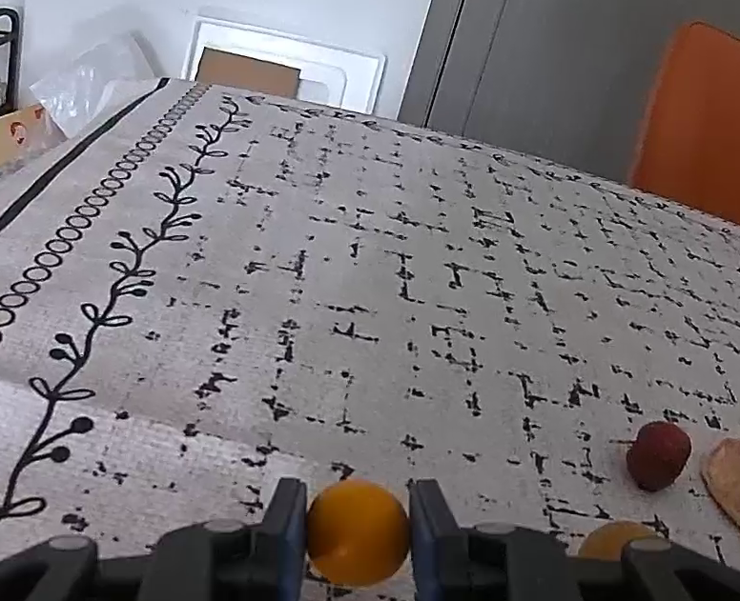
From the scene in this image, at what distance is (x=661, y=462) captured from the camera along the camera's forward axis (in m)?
0.226

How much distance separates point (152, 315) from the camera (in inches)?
9.41

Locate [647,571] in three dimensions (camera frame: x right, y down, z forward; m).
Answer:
(0.037, 0.036, 0.085)

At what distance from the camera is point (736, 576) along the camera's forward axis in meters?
0.081

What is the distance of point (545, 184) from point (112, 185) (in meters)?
0.294

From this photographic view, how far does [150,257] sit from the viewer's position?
273 mm

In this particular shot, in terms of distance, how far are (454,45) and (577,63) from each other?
1.027ft

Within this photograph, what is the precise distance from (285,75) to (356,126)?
4.137 ft

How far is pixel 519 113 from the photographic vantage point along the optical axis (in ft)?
5.657

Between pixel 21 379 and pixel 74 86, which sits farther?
pixel 74 86

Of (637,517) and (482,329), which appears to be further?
(482,329)

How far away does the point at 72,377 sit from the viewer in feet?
0.666

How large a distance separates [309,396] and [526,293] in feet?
0.460

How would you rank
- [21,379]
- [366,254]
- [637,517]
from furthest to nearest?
1. [366,254]
2. [637,517]
3. [21,379]

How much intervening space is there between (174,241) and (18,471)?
141mm

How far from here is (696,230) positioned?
1.633 ft

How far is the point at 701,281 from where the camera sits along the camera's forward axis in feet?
1.339

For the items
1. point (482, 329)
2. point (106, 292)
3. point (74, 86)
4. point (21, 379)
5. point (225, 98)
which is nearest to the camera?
point (21, 379)

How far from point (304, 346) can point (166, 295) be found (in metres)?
0.055

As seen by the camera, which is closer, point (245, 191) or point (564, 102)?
point (245, 191)

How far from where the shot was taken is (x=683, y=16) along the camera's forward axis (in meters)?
1.575

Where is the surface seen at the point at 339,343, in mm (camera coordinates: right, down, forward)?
(-11, 15, 252)

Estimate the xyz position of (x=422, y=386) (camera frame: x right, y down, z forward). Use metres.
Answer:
(0.018, 0.030, 0.245)
